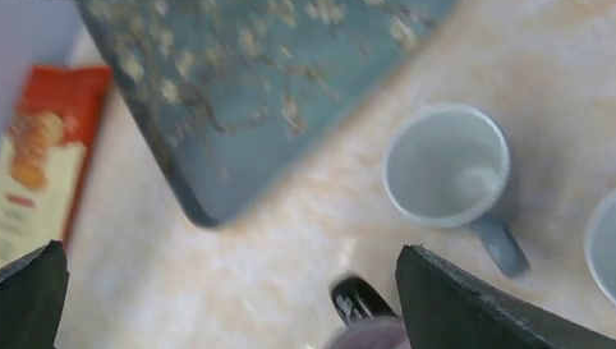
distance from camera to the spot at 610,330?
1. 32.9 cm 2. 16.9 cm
1
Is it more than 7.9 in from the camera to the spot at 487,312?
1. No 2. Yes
1
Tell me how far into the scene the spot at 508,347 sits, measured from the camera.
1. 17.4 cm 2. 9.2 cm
2
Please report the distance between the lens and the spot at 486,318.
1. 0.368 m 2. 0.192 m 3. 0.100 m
3
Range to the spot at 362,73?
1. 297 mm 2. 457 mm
2
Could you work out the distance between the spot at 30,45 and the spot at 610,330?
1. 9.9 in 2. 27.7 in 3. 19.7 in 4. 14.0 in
2
